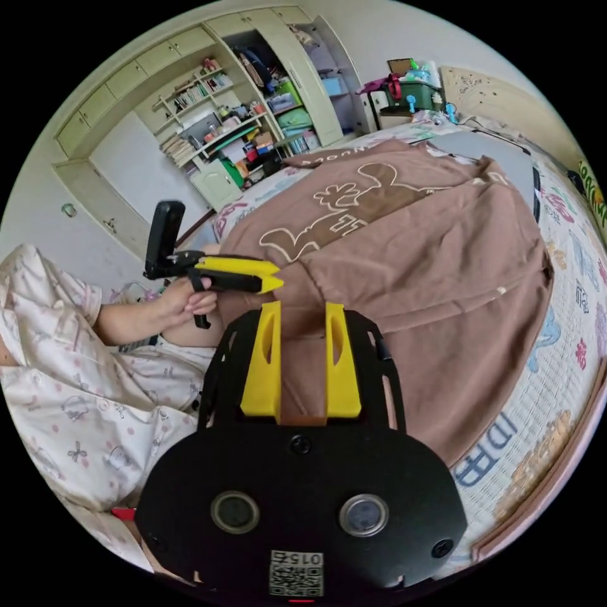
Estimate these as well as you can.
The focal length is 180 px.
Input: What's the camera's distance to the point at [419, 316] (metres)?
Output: 0.16 metres
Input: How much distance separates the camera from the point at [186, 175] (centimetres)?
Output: 173 centimetres
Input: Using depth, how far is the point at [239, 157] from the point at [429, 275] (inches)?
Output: 106 inches
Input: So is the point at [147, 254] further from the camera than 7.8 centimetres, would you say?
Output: Yes
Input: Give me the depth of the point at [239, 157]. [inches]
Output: 69 inches
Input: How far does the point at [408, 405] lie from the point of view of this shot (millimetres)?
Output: 135 millimetres
